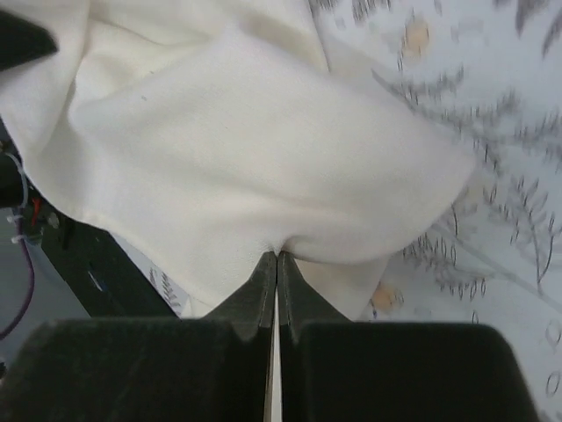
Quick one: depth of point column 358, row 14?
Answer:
0.172 metres
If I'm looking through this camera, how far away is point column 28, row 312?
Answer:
0.520 metres
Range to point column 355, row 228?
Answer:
0.147 metres
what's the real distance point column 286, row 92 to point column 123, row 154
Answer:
0.109 metres
